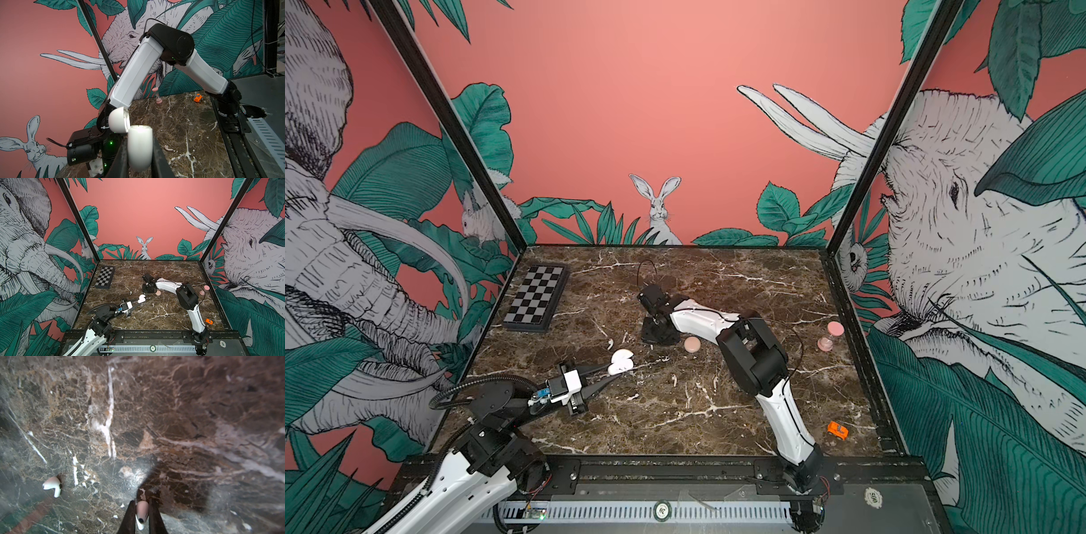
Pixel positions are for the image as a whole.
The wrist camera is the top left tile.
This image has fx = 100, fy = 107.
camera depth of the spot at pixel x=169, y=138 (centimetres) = 43.0
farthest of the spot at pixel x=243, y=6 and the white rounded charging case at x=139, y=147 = spot at pixel x=243, y=6
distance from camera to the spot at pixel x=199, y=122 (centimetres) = 44.4
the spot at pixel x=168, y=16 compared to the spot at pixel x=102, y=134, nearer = spot at pixel x=102, y=134
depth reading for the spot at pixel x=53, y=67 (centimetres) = 60.0
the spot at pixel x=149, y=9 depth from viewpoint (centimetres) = 64.7
